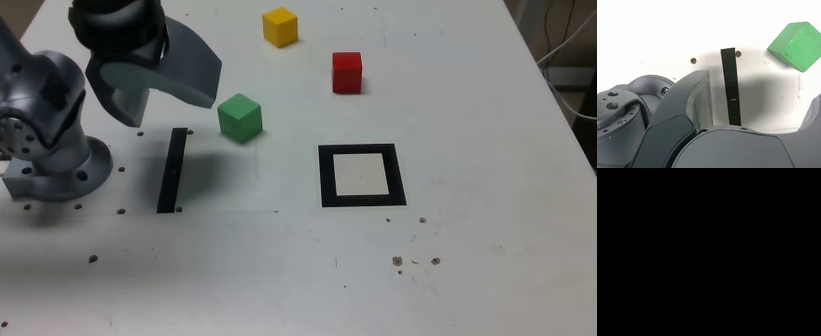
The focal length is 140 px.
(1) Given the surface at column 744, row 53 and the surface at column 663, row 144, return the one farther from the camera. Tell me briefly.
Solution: the surface at column 744, row 53
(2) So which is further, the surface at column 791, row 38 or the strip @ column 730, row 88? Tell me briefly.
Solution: The strip @ column 730, row 88, I'd say.
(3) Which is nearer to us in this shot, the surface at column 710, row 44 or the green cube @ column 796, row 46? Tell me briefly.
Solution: The green cube @ column 796, row 46 is the nearer one.
